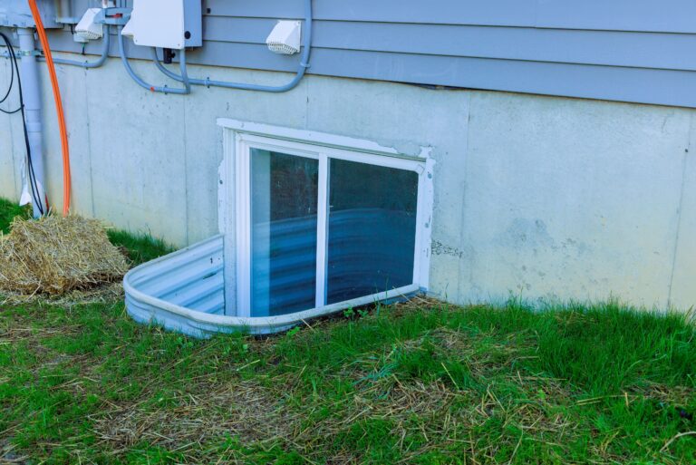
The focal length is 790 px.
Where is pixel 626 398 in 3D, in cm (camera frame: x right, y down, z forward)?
(113, 67, 318)

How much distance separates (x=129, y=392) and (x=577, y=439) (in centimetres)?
213

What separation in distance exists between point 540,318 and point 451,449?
112 cm

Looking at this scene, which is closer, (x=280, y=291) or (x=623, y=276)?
(x=623, y=276)

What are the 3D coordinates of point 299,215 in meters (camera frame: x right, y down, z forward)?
(-0.35, -0.12, 5.61)

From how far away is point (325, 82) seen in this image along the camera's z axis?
493 cm

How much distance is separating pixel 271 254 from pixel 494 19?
2.52m

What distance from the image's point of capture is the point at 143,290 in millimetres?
5012

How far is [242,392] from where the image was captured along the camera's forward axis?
3773 millimetres

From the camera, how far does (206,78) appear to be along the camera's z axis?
18.4 ft

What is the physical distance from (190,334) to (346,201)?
1408 millimetres

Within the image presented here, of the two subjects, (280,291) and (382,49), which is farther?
(280,291)

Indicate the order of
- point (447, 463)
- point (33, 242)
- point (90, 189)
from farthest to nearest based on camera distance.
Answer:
point (90, 189), point (33, 242), point (447, 463)

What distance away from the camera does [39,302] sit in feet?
17.5

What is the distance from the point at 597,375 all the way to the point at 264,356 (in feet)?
5.49

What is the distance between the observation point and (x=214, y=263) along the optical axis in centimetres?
575

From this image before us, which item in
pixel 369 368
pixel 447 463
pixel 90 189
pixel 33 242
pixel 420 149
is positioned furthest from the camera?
pixel 90 189

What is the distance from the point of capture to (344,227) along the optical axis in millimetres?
5316

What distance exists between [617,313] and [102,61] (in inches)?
176

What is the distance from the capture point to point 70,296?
544 centimetres

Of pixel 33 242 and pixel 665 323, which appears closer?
pixel 665 323

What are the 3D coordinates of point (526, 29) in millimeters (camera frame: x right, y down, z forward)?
(915, -1037, 4012)

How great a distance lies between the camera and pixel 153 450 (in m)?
3.33
